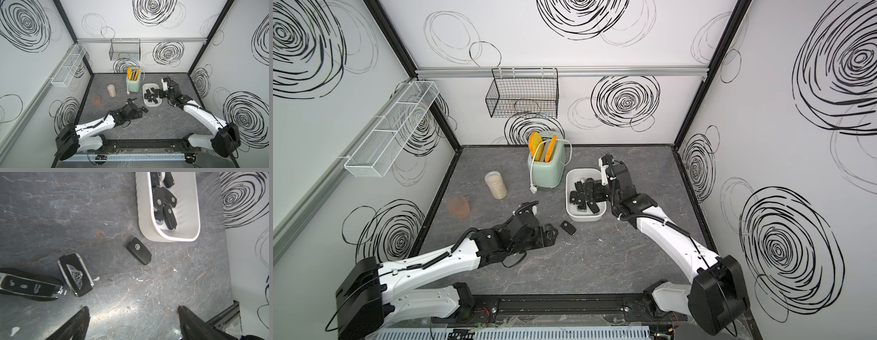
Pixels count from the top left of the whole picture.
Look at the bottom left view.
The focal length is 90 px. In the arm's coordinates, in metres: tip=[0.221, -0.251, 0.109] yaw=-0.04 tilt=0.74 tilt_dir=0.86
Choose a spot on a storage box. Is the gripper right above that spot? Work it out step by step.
Storage box: pixel (143, 219)
Spot straight below the gripper: (107, 288)
Error right in the image: about 0.065 m
Error up in the image: about 0.132 m
Image right, in the arm's axes = (cos(yaw), sin(yaw)) = (cos(-0.04), sin(-0.04)) = (0.999, -0.040)
Image up, in the arm's axes = (-sin(yaw), cos(yaw)) = (0.040, 0.999)
Move = error right * image right + error up * image up = 0.065 * (0.999, -0.040) + 0.132 * (0.040, 0.999) = (0.070, 0.129) m
New position = tip + move = (0.221, -0.251) + (0.070, 0.129) = (0.291, -0.122) m
Length of the move = sqrt(0.070^2 + 0.129^2) = 0.147 m
Lined up (within 0.02 m)? 0.147 >= 0.02, so no
